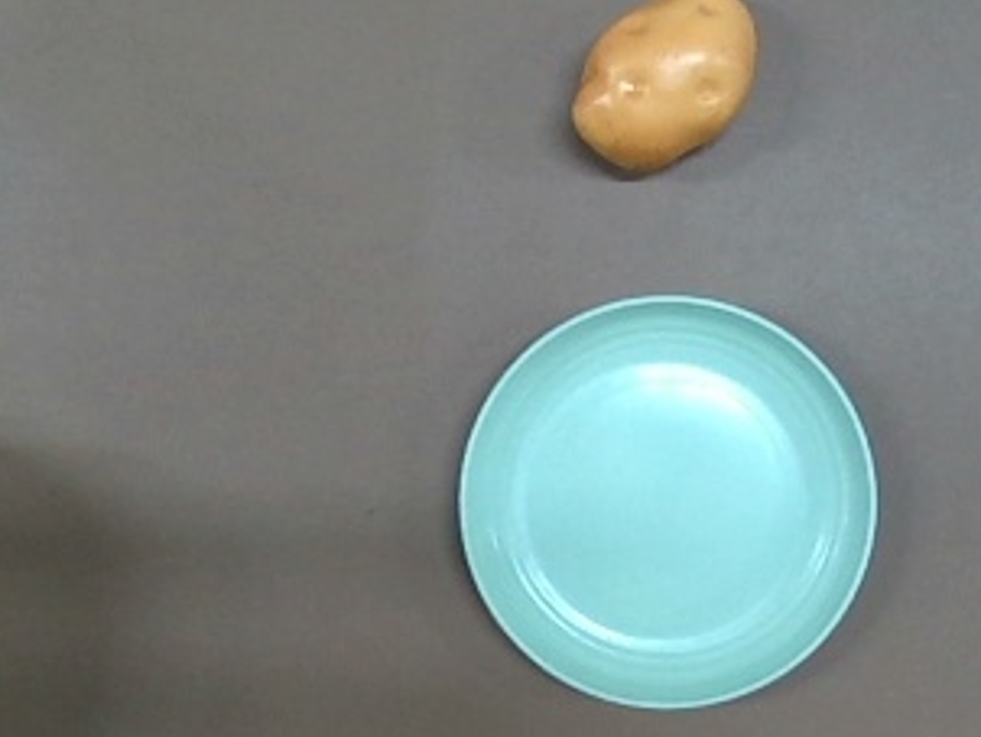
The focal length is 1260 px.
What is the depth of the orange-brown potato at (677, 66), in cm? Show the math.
Physical span ~ 9.3 cm
Opposite edges: (594, 151), (743, 1)
Span in the image = sqrt((743 - 594)**2 + (151 - 1)**2) = 211 px
Depth = focal length * physical span / span in the image = 1260 * 9.3 / 211 = 55.5 cm
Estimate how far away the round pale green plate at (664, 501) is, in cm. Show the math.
Physical span ~ 20.1 cm
Opposite edges: (459, 503), (878, 503)
Span in the image = 878 - 459 = 419 px
Depth = focal length * physical span / span in the image = 1260 * 20.1 / 419 = 60.4 cm
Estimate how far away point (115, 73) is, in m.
0.611
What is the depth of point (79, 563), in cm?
63.9
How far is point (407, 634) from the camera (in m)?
0.637
